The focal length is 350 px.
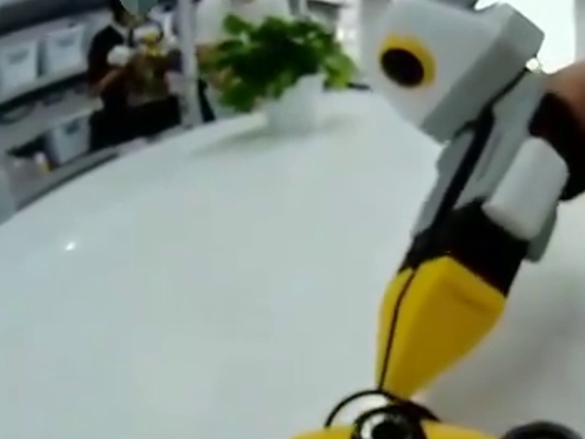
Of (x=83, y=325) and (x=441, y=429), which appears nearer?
(x=441, y=429)

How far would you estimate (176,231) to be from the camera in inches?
14.80

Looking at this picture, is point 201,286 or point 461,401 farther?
point 201,286

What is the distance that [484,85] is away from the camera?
124 millimetres

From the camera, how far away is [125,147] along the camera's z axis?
2.10 m

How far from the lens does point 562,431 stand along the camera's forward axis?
0.09m

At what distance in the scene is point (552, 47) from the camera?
327.4cm

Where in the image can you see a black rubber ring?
(351, 399)

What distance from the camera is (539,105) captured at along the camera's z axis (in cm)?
9.7

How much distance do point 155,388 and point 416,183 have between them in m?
0.34

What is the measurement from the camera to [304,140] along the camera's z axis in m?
0.70

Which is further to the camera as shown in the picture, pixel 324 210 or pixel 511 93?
pixel 324 210

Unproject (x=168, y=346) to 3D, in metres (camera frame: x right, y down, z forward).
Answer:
(-0.083, 0.077, 0.207)

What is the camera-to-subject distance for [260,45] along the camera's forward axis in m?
0.69

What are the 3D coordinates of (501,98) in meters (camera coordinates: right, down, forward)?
(0.085, -0.055, 0.125)

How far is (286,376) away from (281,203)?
9.69 inches

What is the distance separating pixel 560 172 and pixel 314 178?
0.38 metres

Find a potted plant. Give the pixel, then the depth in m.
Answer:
[275, 57], 0.708 m

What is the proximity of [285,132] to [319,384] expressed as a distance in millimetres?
706
